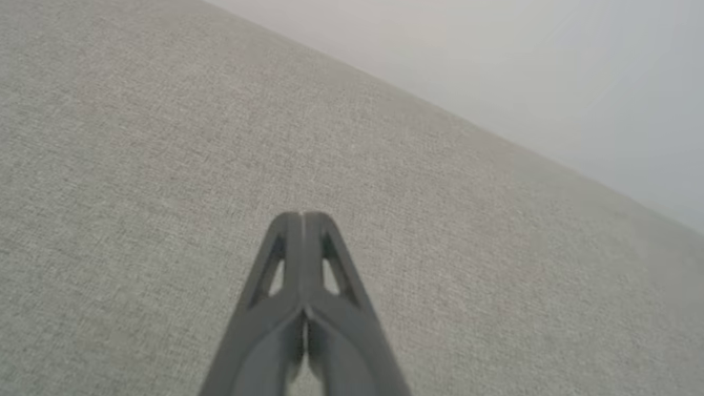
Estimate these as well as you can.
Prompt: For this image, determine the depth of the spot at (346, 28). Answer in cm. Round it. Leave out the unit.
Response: 65

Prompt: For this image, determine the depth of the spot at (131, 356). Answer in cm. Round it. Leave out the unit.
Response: 20

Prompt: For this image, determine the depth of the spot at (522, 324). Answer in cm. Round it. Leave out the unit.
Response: 29

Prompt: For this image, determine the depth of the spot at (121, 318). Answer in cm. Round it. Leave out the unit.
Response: 20

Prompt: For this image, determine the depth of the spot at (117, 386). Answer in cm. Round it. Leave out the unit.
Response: 19

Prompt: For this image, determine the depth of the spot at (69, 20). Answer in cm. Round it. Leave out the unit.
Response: 34

